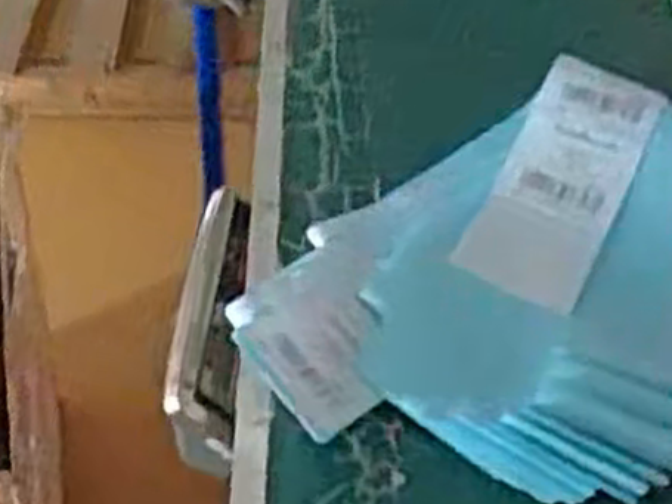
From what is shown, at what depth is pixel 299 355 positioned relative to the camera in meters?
0.731

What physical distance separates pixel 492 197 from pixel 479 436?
207 mm

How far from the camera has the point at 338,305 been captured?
0.767 m

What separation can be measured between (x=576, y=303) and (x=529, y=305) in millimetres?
43

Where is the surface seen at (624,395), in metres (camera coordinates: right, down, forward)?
(0.161, 0.081, 0.728)

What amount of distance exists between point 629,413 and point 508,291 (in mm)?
120

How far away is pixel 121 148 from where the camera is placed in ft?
6.665

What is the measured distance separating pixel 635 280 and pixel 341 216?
19.6cm

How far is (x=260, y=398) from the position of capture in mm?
729

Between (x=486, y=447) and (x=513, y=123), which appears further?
(x=513, y=123)

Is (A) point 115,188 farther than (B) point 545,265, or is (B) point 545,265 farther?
(A) point 115,188

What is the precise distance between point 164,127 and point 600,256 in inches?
50.62

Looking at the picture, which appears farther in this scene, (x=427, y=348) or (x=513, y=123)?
(x=513, y=123)

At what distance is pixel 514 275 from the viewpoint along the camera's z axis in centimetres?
83.0

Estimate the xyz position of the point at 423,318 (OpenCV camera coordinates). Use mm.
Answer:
(53, 42, 779)

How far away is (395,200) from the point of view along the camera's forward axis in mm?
849

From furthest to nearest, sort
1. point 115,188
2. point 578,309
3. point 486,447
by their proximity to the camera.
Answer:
1. point 115,188
2. point 578,309
3. point 486,447

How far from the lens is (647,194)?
2.814 ft

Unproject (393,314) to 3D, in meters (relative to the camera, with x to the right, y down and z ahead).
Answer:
(0.034, 0.039, 0.778)

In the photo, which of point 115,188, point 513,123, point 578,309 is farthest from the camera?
point 115,188

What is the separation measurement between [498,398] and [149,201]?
1409 mm

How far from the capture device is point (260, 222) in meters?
0.827

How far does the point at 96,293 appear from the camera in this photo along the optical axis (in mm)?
2100
